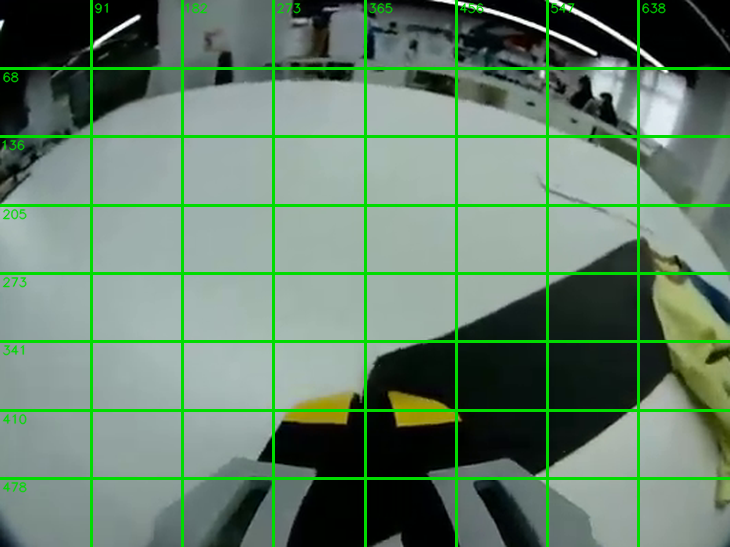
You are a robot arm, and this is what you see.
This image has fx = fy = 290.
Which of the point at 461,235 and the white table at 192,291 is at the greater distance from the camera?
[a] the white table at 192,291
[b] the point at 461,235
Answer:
b
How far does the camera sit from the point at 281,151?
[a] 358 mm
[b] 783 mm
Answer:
a
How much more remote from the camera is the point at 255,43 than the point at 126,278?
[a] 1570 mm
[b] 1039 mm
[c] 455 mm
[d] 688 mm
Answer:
a
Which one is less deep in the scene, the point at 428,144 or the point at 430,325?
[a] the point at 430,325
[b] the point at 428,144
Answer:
a
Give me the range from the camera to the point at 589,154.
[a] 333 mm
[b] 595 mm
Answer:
b
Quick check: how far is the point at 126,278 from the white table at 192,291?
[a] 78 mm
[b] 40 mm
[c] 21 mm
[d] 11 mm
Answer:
a
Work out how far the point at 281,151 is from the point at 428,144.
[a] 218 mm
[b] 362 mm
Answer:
a
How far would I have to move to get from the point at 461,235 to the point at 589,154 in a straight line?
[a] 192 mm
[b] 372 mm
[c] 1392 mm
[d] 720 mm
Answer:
d
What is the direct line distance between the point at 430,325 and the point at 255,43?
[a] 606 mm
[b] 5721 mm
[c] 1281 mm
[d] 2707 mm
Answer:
d
